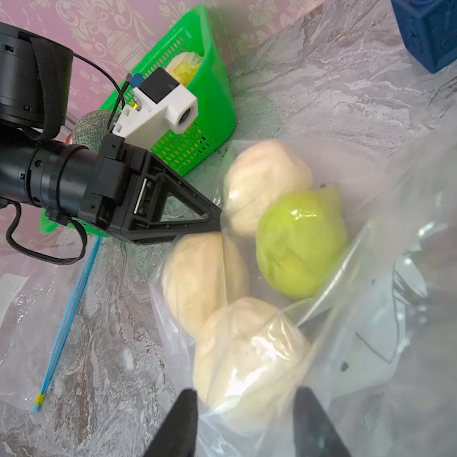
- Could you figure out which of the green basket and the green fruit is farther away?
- the green basket
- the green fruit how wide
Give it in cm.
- ~6.6 cm
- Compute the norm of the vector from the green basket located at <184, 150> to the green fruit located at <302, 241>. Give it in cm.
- ~26.8 cm
